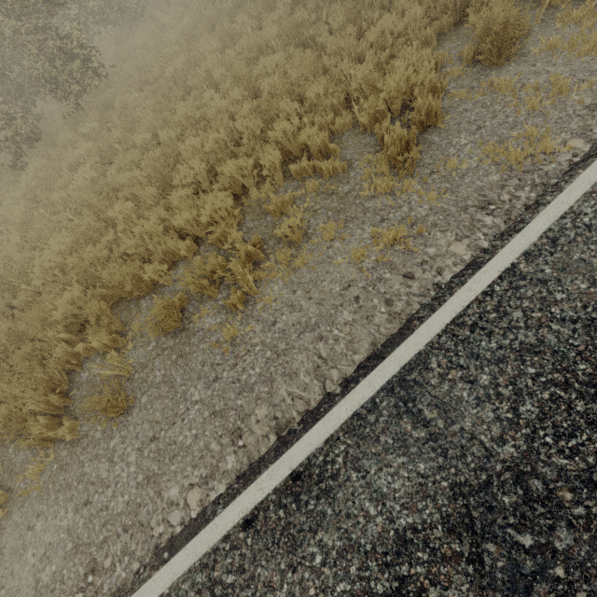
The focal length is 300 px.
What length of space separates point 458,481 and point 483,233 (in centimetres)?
258

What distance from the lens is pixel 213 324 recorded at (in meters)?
4.12

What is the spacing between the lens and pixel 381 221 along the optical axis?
4031mm

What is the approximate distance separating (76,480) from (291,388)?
294 centimetres

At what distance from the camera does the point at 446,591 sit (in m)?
2.04

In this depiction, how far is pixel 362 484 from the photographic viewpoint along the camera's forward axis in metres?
2.53

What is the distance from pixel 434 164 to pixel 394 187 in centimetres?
63

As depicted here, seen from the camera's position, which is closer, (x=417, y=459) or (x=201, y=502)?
(x=417, y=459)

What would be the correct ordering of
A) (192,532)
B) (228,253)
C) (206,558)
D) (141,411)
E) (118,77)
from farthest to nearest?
(118,77) > (228,253) > (141,411) > (192,532) > (206,558)

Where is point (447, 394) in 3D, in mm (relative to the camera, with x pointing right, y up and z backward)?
(1317, -846, -2643)

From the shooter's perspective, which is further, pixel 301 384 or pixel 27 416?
pixel 27 416

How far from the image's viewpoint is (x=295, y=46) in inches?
293

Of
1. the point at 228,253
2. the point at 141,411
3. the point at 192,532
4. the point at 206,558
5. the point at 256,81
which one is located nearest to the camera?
the point at 206,558

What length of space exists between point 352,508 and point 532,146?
4.56 m

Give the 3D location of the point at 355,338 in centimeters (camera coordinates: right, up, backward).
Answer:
(64, -44, -335)

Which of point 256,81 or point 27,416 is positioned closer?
point 27,416

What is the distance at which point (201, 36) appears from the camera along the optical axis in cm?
996

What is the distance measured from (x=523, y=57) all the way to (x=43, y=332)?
8804 millimetres

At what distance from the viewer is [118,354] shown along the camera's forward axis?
4301mm

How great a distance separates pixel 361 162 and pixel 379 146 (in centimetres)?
47

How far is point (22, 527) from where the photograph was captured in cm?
358

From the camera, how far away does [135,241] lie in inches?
202

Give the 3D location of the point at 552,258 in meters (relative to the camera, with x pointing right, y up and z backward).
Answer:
(2.48, 0.39, -2.91)
